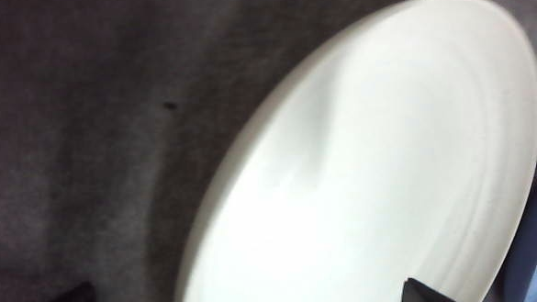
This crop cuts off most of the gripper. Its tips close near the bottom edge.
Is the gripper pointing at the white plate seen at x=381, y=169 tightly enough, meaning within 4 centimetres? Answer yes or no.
no

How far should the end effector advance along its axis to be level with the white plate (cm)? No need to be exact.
7 centimetres.

